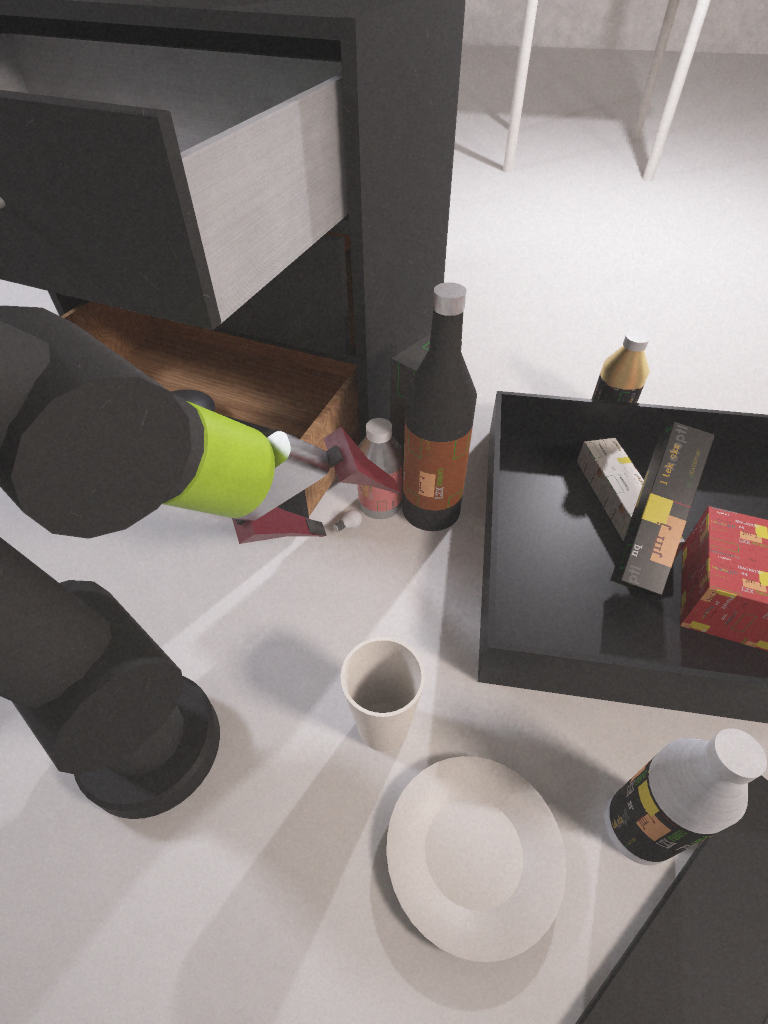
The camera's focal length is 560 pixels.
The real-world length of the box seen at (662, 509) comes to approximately 0.188 m.
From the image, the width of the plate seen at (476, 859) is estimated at 0.147 m.
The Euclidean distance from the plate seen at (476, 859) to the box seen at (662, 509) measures 0.396 m.
